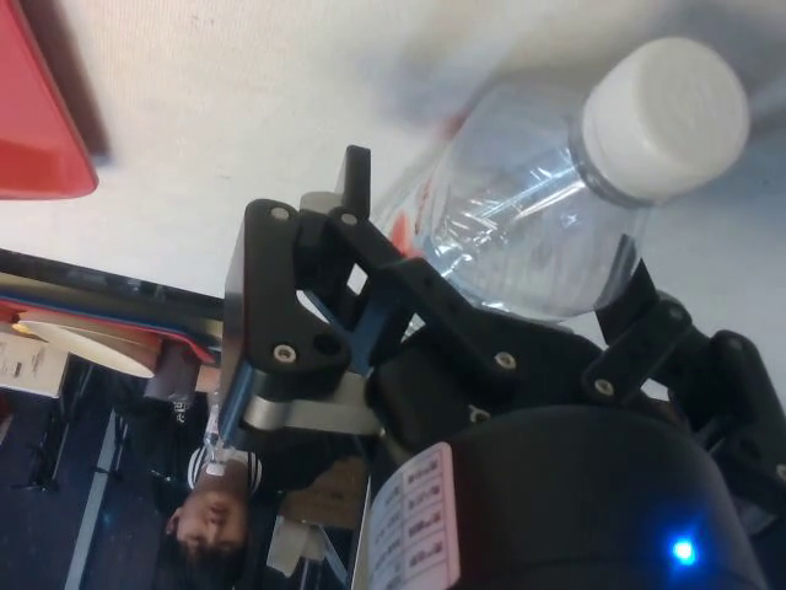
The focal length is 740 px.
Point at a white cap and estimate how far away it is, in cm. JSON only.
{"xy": [667, 117], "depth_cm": 15.6}
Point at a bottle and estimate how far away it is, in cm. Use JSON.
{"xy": [528, 212], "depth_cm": 18.8}
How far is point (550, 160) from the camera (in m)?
0.18
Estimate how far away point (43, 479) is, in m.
4.00
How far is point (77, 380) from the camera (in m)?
4.11
